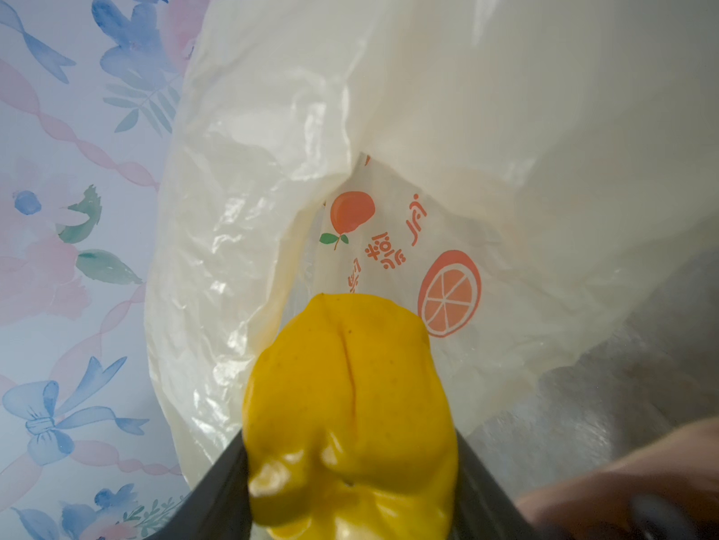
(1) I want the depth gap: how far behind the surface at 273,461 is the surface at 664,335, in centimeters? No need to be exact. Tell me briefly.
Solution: About 8 cm.
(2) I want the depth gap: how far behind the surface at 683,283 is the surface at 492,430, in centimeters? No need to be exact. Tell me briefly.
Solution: About 9 cm.
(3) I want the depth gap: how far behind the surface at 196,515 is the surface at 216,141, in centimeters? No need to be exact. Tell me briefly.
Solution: About 3 cm.
